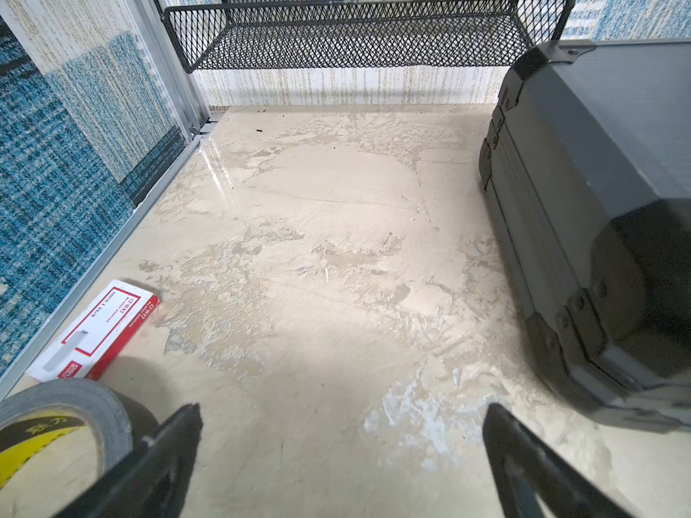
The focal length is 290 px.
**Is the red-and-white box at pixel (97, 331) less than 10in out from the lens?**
yes

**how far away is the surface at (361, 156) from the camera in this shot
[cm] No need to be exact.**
about 31cm

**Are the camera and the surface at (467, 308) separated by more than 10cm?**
yes

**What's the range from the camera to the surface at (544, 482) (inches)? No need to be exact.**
about 3in

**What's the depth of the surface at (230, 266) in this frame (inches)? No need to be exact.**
about 9in

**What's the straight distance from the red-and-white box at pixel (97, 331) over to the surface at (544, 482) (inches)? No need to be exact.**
about 10in

